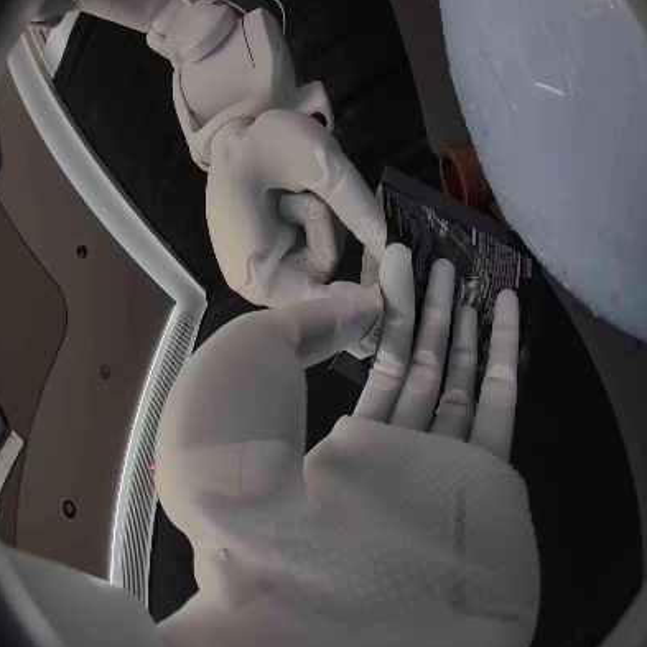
Q: Along the viewing direction, how far away is the point at column 214, row 320 in cm?
A: 139.6 cm.
Q: which is nearer, the point at column 216, row 288 or the point at column 157, row 409
A: The point at column 157, row 409.
Q: How far is the point at column 173, row 338 from me, looking through this camera in cm?
A: 130.0 cm.
Q: Camera-to-point at column 173, row 201 range in cm?
A: 112.5 cm.
Q: Looking at this photo, what's the depth of the point at column 147, row 400 in cm?
A: 105.2 cm.
